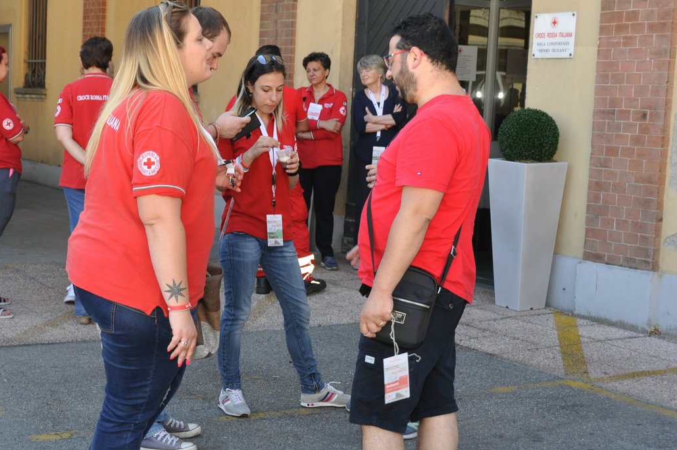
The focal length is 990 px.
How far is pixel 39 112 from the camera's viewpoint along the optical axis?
52.8 ft

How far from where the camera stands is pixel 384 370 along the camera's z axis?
347cm

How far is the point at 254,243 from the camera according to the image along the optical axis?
5149mm

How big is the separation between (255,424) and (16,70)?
1351cm

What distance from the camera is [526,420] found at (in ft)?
17.6

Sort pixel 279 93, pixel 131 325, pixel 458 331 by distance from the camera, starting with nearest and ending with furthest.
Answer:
1. pixel 131 325
2. pixel 279 93
3. pixel 458 331

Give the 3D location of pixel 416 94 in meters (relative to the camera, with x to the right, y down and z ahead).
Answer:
(0.28, -0.47, 3.64)

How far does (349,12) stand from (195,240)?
7.23 m

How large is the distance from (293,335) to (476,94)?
8824 mm

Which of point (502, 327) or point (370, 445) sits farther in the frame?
point (502, 327)

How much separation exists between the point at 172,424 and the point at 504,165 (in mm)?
4037

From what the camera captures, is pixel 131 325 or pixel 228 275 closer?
pixel 131 325

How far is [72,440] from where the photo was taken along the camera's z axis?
4690 mm

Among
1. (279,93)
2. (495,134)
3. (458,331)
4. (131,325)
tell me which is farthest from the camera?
(495,134)

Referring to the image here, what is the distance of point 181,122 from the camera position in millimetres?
3252

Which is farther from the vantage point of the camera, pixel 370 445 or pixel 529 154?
pixel 529 154

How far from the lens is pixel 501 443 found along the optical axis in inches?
196

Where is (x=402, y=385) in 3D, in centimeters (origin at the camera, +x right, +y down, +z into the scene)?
(22, 56, 347)

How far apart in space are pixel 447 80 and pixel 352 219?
6729 mm

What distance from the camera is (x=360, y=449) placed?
4.82 meters

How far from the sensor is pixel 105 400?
11.2ft

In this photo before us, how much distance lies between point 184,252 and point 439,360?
3.51ft

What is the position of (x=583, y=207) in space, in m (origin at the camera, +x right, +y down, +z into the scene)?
(1.92, -0.14, 7.98)
